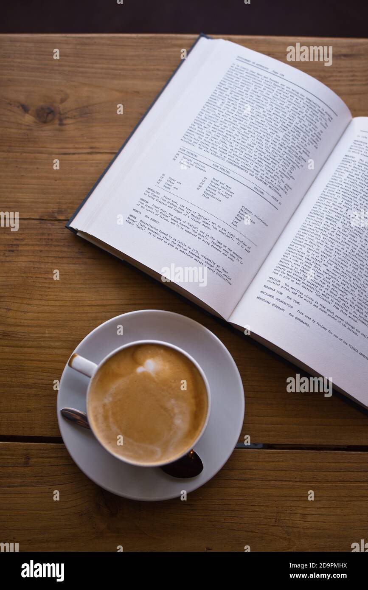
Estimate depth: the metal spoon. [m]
Its depth is about 0.487 m.
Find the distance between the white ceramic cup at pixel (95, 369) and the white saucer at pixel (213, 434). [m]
0.114 m
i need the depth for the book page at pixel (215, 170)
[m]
Its depth is about 0.523 m.
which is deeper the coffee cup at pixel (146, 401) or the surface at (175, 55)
The surface at (175, 55) is more distant.
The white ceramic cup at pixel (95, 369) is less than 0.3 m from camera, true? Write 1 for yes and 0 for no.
0
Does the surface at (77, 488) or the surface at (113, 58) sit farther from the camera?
That would be the surface at (113, 58).
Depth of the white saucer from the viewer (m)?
Depth: 0.495 m.
